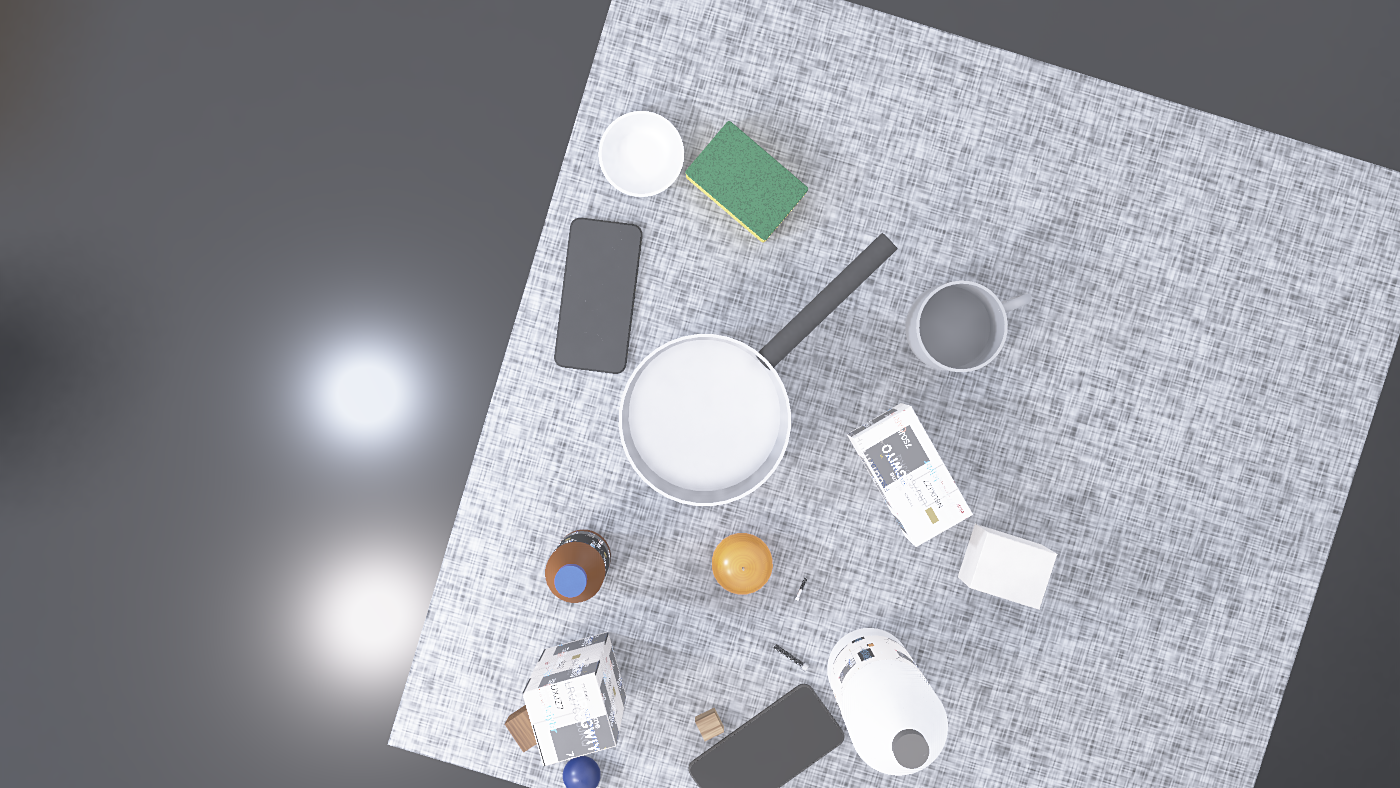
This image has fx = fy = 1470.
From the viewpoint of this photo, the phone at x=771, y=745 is 155cm away.
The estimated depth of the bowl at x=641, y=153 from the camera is 153cm.
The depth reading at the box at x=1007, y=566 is 148cm.
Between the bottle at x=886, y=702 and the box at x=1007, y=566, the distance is 25cm.
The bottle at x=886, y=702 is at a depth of 129cm.
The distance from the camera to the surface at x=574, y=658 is 145cm.
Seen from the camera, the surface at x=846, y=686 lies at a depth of 139cm.
